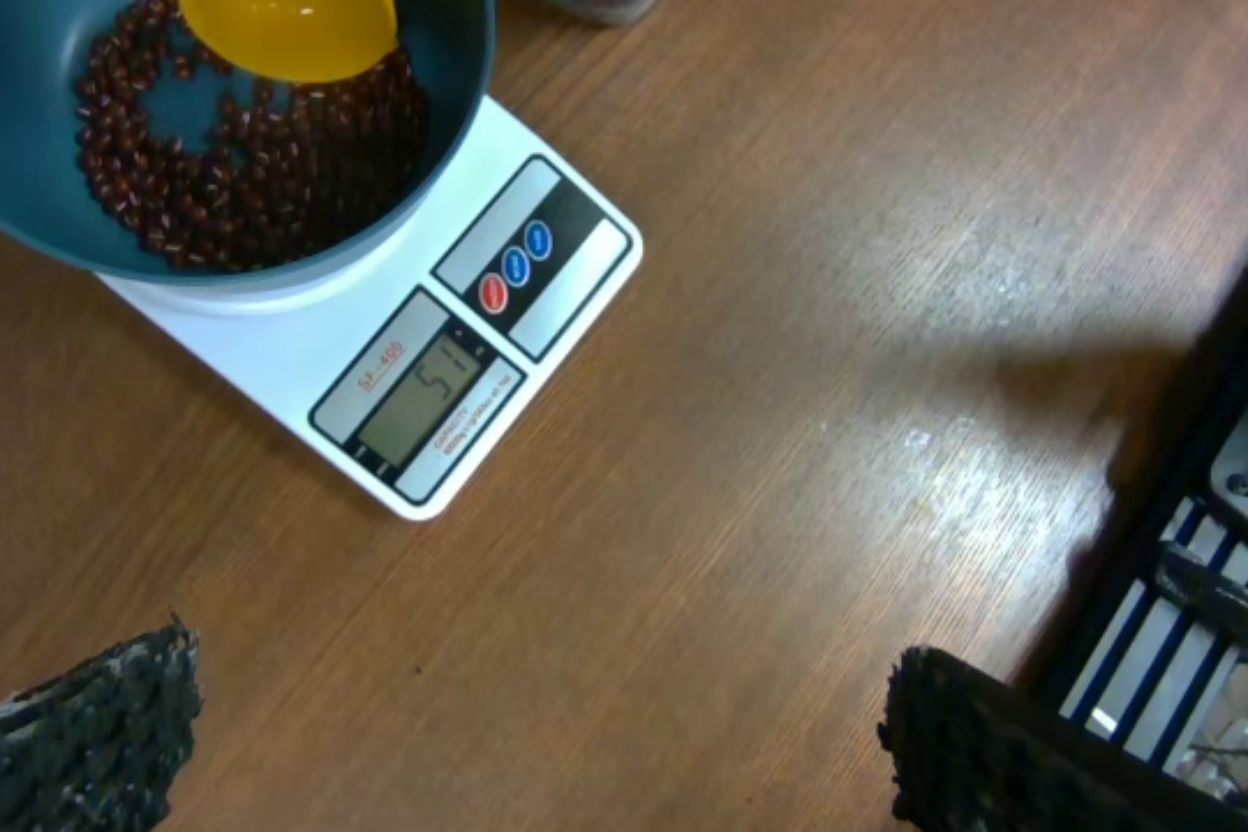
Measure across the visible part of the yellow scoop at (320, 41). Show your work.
Actual size ≈ 6.8 cm
Edges: (204, 41), (396, 41)
Apparent size = 396 - 204 = 192 px
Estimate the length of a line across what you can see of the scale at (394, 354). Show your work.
Actual size ≈ 15.2 cm
Edges: (261, 407), (499, 106)
Apparent size = √((499 - 261)² + (407 - 106)²) = 384 px
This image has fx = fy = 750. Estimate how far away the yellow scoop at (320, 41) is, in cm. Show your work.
Depth = focal length × actual size / apparent size = 750 × 6.8 / 192 = 26.6 cm
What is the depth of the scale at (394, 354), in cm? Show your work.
Depth = focal length × actual size / apparent size = 750 × 15.2 / 384 = 29.7 cm
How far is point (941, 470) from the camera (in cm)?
34.0
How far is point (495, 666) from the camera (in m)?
0.301
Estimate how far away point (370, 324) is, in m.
0.287
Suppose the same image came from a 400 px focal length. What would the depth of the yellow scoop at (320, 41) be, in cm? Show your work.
Depth = focal length × actual size / apparent size = 400 × 6.8 / 192 = 14.2 cm
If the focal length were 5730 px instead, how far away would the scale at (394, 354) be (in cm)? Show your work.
Depth = focal length × actual size / apparent size = 5730 × 15.2 / 384 = 226.8 cm
